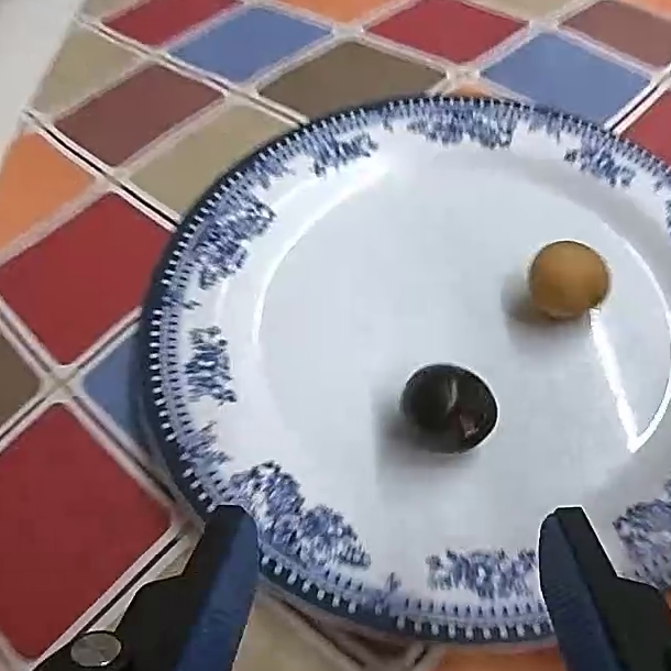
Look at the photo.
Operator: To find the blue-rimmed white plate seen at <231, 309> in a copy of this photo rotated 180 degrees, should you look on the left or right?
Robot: right
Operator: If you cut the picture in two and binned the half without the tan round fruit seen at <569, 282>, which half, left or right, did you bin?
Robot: left
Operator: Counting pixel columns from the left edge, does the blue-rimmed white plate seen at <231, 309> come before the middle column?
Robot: yes
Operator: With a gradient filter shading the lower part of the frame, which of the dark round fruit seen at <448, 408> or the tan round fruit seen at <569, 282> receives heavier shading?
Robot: the dark round fruit
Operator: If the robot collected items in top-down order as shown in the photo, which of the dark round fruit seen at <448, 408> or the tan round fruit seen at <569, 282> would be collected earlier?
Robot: the tan round fruit
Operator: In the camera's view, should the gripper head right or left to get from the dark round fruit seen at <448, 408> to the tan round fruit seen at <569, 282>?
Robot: right
